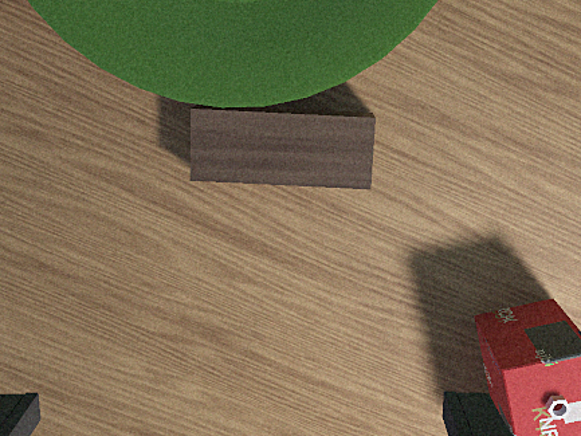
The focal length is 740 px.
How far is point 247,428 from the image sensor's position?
1.442 ft

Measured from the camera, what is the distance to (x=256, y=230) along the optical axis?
40.8 centimetres

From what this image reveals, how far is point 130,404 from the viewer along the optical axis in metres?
0.44

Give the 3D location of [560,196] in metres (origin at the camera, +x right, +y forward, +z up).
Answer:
(0.147, 0.395, 0.012)

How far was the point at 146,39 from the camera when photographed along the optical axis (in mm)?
368

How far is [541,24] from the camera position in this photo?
372 mm

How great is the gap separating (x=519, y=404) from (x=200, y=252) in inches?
7.26

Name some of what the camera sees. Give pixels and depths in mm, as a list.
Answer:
- block (282,146): 374 mm
- box (538,370): 349 mm
- nut (561,411): 352 mm

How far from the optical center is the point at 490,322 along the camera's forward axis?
400 millimetres

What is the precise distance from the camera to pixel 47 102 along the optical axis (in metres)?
0.39

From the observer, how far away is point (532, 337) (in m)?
0.37

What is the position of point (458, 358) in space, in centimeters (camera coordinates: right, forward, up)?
(9.6, 42.2, -8.1)
